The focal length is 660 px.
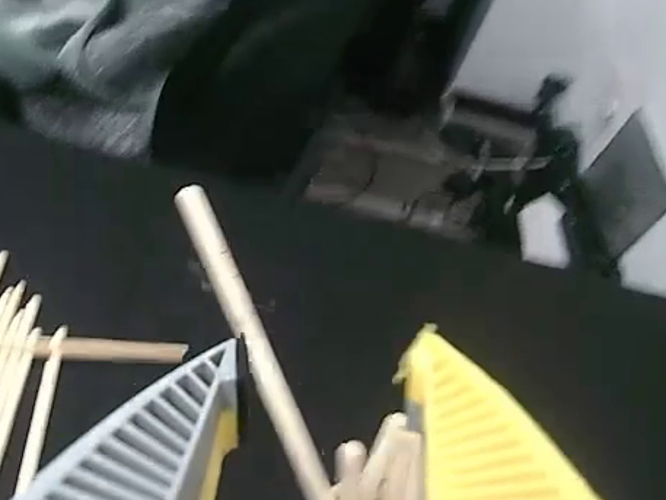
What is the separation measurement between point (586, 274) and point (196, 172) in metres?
0.316

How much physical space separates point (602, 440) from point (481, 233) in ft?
4.612

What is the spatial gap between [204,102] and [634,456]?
439mm

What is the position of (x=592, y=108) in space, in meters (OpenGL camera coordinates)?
(0.696, 0.382, -1.843)

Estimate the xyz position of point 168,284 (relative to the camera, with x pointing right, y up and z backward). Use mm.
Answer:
(-105, -22, -417)

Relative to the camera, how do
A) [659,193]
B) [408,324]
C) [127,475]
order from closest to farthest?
[127,475] < [408,324] < [659,193]

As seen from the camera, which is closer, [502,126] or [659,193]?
[659,193]

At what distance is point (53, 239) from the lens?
1.355ft

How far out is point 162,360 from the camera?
381mm

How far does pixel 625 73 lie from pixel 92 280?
1618 mm

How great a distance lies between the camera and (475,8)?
1.930m

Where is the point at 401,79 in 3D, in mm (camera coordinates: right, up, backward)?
(219, 548, -2143)

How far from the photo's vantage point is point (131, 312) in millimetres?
396

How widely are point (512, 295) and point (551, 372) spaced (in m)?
0.064

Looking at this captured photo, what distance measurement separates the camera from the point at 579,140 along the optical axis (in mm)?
1889

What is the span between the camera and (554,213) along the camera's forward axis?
179.2cm

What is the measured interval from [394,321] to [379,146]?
63.12 inches

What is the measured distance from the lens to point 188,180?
48.1 centimetres

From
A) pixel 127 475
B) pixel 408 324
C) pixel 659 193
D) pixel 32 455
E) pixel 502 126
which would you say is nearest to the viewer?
pixel 127 475

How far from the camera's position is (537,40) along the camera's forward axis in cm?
200.4

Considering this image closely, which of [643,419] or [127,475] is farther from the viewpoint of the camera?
[643,419]

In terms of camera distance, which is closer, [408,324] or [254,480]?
[254,480]

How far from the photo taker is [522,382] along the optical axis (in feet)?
1.490
